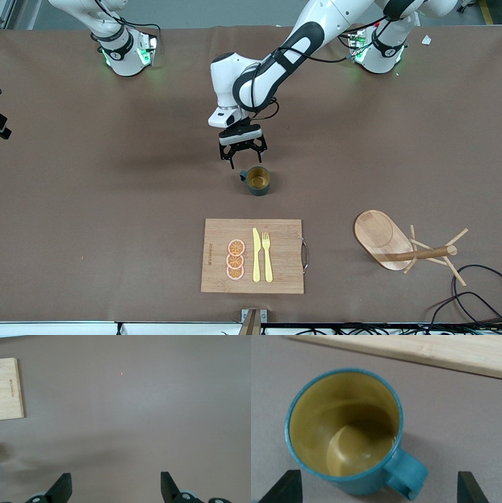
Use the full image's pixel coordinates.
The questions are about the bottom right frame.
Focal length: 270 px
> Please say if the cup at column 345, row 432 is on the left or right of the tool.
Left, that's it.
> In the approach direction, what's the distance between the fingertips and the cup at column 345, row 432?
Roughly 111 millimetres.
